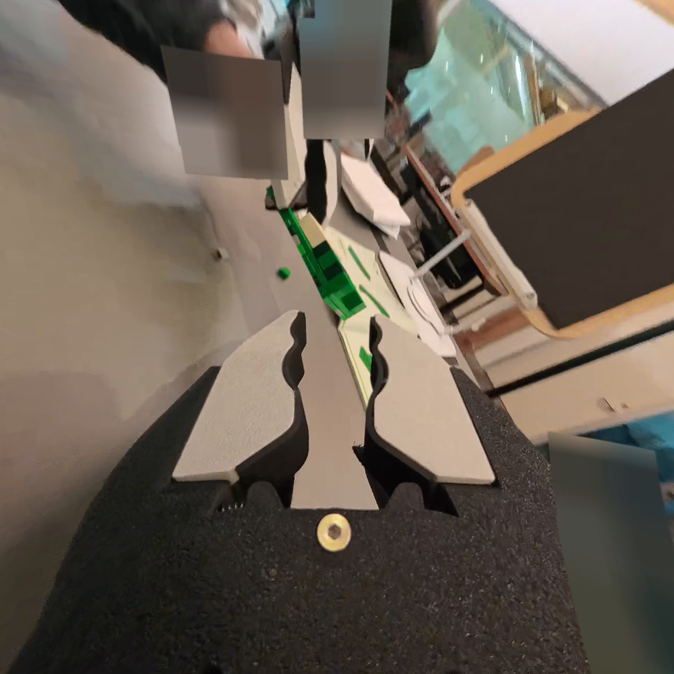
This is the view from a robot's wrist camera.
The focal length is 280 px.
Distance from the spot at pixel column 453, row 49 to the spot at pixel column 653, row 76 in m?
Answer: approx. 2.65 m
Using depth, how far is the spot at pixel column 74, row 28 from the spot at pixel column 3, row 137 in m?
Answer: approx. 0.18 m
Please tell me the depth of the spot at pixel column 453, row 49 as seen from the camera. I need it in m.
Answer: approx. 4.26 m
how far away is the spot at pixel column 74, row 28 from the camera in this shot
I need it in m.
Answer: approx. 0.24 m
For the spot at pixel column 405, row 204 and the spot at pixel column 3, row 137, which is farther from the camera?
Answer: the spot at pixel column 405, row 204
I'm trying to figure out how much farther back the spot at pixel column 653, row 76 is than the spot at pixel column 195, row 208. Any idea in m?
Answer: approx. 2.57 m
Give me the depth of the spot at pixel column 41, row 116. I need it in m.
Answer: approx. 0.18 m
